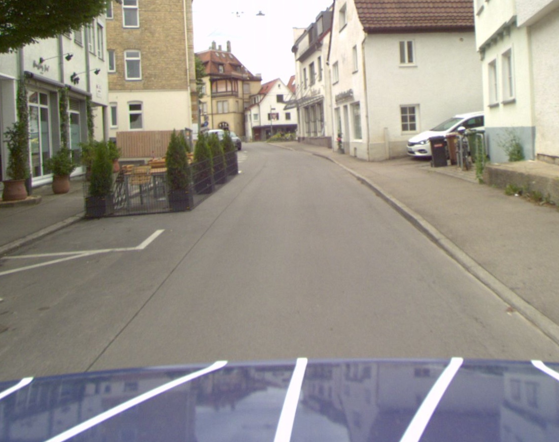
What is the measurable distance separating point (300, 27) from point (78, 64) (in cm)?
2834

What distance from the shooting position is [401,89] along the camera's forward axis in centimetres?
1678

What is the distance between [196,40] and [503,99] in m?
23.6

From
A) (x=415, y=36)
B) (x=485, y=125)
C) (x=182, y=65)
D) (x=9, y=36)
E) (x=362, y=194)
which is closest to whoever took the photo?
(x=9, y=36)

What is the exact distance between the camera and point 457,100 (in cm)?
1691

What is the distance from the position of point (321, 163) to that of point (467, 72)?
7032mm

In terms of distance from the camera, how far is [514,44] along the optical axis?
922cm

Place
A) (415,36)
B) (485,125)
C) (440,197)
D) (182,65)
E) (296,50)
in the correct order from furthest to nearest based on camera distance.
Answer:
1. (296,50)
2. (182,65)
3. (415,36)
4. (485,125)
5. (440,197)

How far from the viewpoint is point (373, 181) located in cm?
1215

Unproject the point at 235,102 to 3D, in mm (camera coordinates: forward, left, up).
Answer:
(71681, 6938, 19050)

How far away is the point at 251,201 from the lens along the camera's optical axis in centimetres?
1028

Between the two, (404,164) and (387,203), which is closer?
(387,203)

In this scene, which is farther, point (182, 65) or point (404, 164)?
point (182, 65)

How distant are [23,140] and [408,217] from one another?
8.02 meters

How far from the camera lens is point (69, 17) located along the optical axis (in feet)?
22.7

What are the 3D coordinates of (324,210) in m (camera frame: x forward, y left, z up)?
(8.83, -0.88, 0.24)

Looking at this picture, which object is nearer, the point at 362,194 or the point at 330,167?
the point at 362,194

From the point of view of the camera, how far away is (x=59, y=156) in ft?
38.4

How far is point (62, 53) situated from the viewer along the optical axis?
46.9ft

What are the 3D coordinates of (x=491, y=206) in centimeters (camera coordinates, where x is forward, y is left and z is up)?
(768, -361, 24)

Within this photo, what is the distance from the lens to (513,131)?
9.93m

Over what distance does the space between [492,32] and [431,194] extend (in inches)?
187

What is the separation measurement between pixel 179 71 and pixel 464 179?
23.4m
